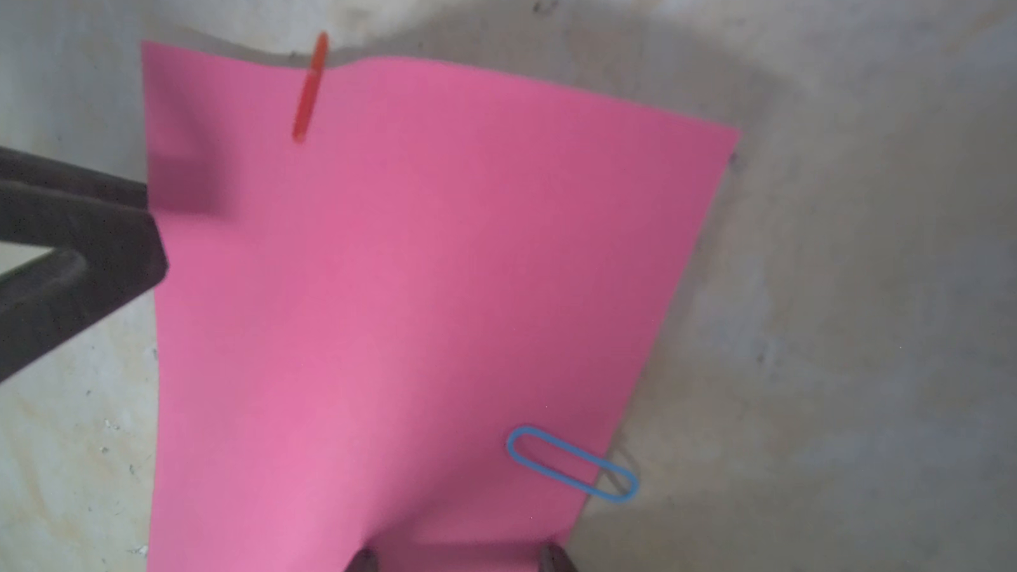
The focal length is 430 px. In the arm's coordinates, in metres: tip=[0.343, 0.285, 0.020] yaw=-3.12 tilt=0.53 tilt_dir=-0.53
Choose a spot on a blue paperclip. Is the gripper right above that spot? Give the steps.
Blue paperclip: pixel (572, 465)
Where the gripper would land: (468, 552)
Gap right in the image ~ 0.022 m
Gap up in the image ~ 0.025 m
Image right, in the arm's axes = (cos(yaw), sin(yaw)) = (cos(-3.12), sin(-3.12)) = (-1.000, -0.022)
Image up, in the arm's axes = (-sin(yaw), cos(yaw)) = (0.022, -1.000)
Move = gap right * image right + gap up * image up = 0.022 * (-1.000, -0.022) + 0.025 * (0.022, -1.000) = (-0.021, -0.025) m
New position = tip + move = (0.343, 0.285) + (-0.021, -0.025) = (0.322, 0.260) m
Distance to move = sqrt((-0.021)**2 + (-0.025)**2) = 0.033 m
Lined up (within 0.02 m)? 0.033 >= 0.02, so no
